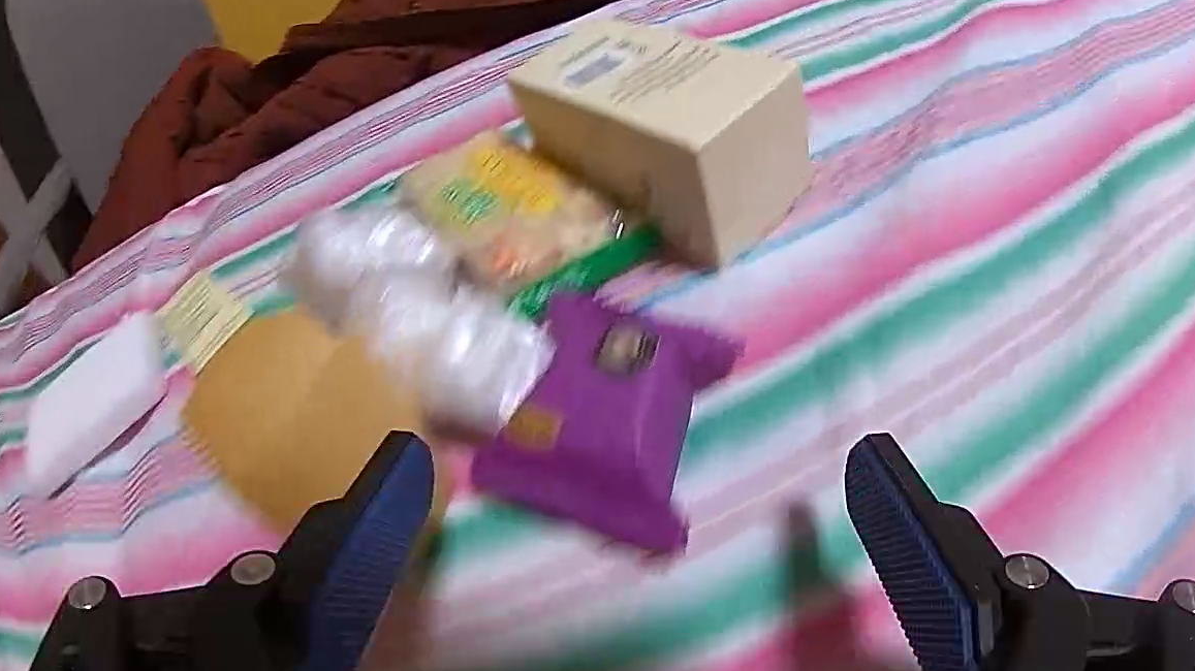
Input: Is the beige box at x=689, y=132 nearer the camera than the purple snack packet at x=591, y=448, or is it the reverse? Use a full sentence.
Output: From the camera's viewpoint, the closer of the beige box at x=689, y=132 and the purple snack packet at x=591, y=448 is the purple snack packet.
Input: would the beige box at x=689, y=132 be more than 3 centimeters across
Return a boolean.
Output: True
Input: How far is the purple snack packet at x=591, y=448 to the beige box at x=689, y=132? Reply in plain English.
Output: Straight-line distance, the purple snack packet at x=591, y=448 to the beige box at x=689, y=132: 3.5 inches.
